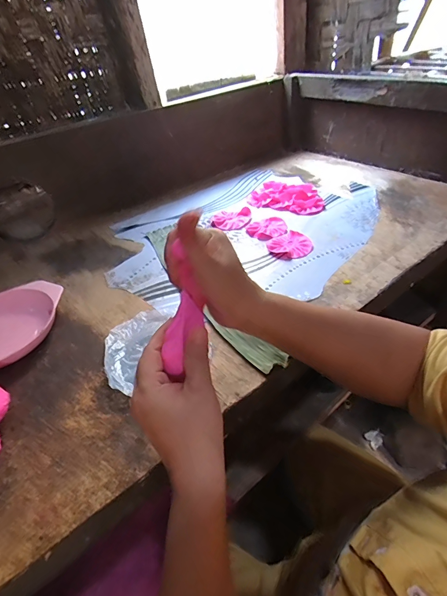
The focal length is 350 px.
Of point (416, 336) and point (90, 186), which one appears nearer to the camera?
point (416, 336)

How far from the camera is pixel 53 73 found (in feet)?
2.431

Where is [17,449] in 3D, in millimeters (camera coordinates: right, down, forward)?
(-207, 153, 356)

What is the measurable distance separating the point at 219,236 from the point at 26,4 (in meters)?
0.724

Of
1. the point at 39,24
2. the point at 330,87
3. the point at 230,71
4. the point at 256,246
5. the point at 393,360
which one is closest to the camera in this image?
the point at 393,360

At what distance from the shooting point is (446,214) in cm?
61.4

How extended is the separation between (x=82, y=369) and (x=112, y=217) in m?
0.408

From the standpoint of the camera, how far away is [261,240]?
614 mm

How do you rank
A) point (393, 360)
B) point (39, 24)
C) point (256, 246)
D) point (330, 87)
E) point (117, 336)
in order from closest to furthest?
1. point (393, 360)
2. point (117, 336)
3. point (256, 246)
4. point (39, 24)
5. point (330, 87)

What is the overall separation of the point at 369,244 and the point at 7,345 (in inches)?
22.11

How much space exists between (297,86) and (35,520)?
96.0 centimetres

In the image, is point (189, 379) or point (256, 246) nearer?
point (189, 379)

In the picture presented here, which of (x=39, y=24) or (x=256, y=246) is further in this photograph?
(x=39, y=24)

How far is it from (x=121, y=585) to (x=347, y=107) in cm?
99.2

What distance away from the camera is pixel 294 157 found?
36.00 inches

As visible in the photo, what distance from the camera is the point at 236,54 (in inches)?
47.45

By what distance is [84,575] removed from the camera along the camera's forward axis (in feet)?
1.563

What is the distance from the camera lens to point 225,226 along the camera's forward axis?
667 millimetres

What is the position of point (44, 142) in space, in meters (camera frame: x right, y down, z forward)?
(-0.336, -0.291, 0.655)

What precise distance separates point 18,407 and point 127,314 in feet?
0.568

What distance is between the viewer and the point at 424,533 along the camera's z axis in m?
0.268

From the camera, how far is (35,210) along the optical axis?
0.736 m

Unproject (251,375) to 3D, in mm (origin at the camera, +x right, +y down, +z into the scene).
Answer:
(31, 88, 394)
